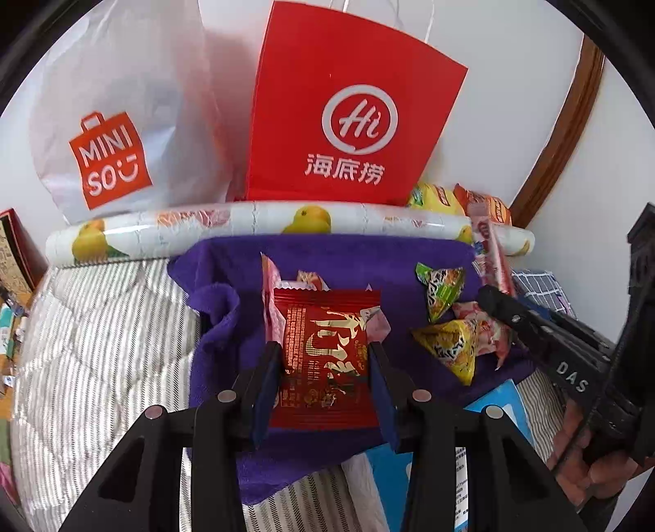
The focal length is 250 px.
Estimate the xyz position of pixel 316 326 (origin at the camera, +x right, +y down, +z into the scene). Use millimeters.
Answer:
(-3, 19, 111)

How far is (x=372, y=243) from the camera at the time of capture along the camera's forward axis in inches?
11.41

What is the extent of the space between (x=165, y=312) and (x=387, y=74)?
0.33m

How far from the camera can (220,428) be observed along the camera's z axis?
0.06 meters

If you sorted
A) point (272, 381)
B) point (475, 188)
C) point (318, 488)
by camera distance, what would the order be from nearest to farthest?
point (272, 381), point (318, 488), point (475, 188)

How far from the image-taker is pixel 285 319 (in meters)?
0.11

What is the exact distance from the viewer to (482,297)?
14.9 centimetres

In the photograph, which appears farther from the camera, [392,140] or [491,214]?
[491,214]

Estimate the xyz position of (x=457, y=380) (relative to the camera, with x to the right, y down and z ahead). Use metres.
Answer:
(0.140, 0.100, 0.221)

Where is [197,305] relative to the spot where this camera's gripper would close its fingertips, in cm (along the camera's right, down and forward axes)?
(-9.7, -1.8, 4.7)

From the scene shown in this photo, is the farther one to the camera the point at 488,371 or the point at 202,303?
the point at 488,371

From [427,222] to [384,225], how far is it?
0.07m

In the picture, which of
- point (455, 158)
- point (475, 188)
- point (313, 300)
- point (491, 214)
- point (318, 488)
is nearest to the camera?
point (313, 300)

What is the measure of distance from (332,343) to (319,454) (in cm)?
8.5

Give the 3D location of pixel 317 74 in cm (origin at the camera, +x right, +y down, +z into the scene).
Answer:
(-0.5, -20.0, 17.8)

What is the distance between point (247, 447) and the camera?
6.0 centimetres

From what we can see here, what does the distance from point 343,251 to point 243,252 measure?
0.11 meters

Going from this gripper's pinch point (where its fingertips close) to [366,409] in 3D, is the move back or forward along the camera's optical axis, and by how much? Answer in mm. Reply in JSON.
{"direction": "back", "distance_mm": 29}

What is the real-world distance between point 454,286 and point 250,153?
0.26 meters

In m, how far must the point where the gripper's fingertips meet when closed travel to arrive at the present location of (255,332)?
0.10

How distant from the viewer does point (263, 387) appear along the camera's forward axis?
81 mm

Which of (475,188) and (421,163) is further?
(475,188)

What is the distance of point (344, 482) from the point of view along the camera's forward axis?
0.15 meters

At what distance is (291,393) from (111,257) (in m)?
0.25

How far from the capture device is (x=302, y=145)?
24.3cm

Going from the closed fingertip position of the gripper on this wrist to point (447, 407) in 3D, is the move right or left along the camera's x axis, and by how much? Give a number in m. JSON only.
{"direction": "right", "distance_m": 0.040}

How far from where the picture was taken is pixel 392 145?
0.26 m
